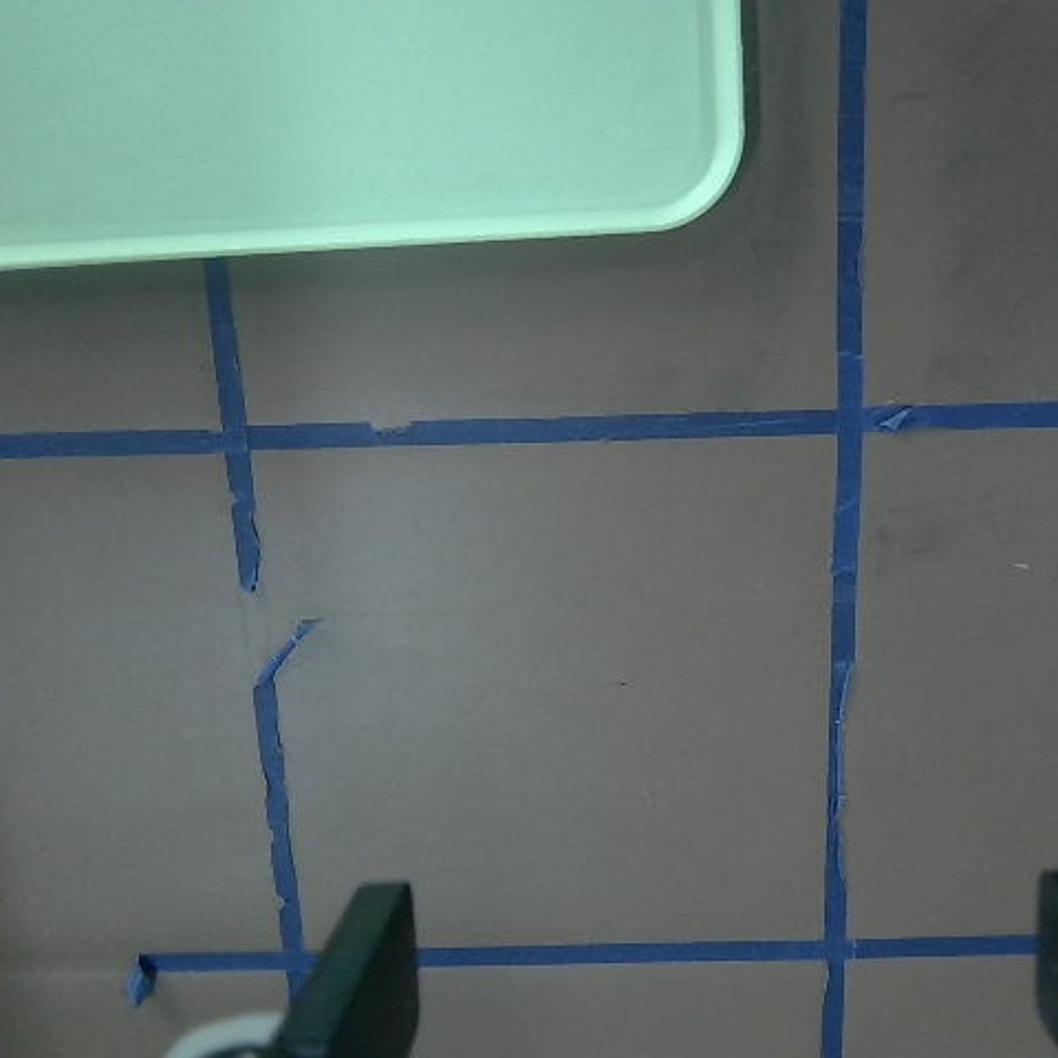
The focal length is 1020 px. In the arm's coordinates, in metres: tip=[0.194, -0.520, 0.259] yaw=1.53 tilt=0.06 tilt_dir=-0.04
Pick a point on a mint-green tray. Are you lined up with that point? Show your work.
Mint-green tray: pixel (113, 131)
Going straight down, the gripper lands at: (677, 564)
Error right in the image: about -0.206 m
Error up in the image: about 0.172 m
Image right, in the arm's axes = (cos(yaw), sin(yaw)) = (cos(1.53), sin(1.53)) = (0.041, 0.999)
Image up, in the arm's axes = (-sin(yaw), cos(yaw)) = (-0.999, 0.041)
Move = error right * image right + error up * image up = -0.206 * (0.041, 0.999) + 0.172 * (-0.999, 0.041) = (-0.180, -0.199) m
New position = tip + move = (0.194, -0.520) + (-0.180, -0.199) = (0.014, -0.719) m
Length of the move = sqrt((-0.180)^2 + (-0.199)^2) = 0.268 m
Lined up (within 0.02 m)? 0.268 >= 0.02, so no
